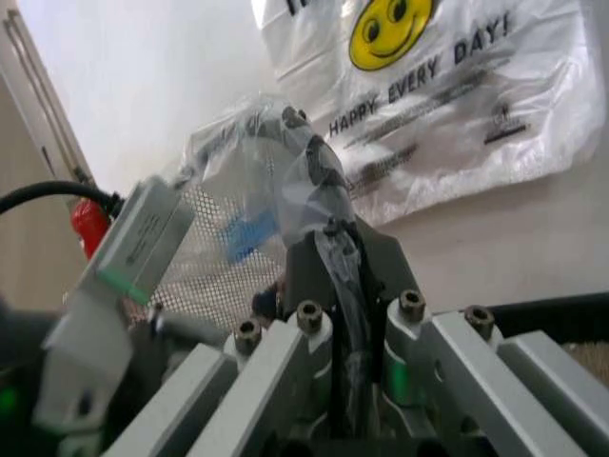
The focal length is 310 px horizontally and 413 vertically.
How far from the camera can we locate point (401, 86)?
0.368 metres

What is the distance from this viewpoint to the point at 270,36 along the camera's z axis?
426 mm

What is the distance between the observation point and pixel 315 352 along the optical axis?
0.274ft

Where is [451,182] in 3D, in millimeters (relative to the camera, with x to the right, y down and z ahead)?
(174, -43, 355)

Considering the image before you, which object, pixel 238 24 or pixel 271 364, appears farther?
pixel 238 24

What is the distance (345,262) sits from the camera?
0.110 meters

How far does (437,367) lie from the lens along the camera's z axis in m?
0.078

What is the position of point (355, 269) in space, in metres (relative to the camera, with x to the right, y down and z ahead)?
(0.019, 0.010, 0.109)

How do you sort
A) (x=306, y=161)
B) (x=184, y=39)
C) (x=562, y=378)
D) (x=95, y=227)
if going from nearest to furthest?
(x=562, y=378)
(x=306, y=161)
(x=184, y=39)
(x=95, y=227)

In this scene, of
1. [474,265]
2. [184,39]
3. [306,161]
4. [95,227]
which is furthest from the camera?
[95,227]

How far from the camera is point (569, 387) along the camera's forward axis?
0.202ft

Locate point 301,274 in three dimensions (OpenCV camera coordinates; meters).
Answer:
(0.000, 0.011, 0.104)

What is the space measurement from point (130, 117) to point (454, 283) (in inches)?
26.47

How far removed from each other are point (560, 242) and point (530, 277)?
48mm

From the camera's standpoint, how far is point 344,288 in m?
0.105

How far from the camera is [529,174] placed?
29.6 cm

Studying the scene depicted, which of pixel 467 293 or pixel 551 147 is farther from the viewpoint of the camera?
pixel 467 293

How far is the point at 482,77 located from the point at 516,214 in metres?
0.152

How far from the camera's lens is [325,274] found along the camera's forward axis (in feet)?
0.345

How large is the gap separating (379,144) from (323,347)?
1.143 feet

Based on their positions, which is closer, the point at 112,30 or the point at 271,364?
the point at 271,364

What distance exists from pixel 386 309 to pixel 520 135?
11.67 inches

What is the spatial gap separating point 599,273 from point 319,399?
44.7cm
